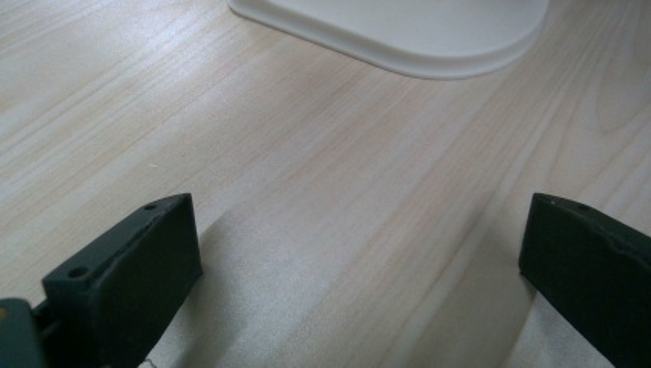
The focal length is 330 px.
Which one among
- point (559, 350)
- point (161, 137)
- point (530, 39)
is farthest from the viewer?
point (530, 39)

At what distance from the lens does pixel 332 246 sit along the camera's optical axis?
0.102m

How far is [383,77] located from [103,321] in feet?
0.386

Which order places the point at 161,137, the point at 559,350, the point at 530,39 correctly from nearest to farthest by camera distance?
the point at 559,350 → the point at 161,137 → the point at 530,39

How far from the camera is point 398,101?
5.00 inches

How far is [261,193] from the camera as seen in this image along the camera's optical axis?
11.0 cm

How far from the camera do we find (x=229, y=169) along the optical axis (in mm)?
114

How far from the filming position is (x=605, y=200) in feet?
0.357

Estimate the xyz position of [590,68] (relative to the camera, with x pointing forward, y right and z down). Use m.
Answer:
(0.134, 0.108, -0.047)

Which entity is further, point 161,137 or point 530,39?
point 530,39

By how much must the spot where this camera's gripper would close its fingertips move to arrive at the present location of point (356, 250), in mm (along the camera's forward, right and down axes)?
(-12, 0, 13)

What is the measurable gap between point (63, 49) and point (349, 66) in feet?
0.396

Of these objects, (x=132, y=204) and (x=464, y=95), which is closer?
(x=132, y=204)

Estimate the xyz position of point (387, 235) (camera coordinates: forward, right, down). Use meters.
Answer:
(0.104, 0.019, 0.016)

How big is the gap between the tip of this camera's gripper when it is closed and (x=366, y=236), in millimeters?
14

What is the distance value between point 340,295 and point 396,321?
17mm

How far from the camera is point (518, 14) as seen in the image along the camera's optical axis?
13.7 cm

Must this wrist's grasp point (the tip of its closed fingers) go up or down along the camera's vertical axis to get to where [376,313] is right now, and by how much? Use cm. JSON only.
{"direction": "down", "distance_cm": 2.9}

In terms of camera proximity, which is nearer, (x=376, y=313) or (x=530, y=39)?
(x=376, y=313)

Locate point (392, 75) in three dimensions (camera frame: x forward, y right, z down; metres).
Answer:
(0.133, 0.027, -0.043)

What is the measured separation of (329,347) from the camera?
0.293 ft

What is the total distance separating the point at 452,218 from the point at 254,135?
73 millimetres

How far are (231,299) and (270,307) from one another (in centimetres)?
1.2

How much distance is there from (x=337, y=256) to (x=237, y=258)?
0.030 m

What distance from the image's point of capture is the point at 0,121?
122mm

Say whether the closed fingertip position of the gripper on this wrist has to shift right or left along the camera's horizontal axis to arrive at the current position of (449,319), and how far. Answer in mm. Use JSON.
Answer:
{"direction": "right", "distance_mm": 25}

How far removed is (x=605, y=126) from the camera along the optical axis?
0.122 m
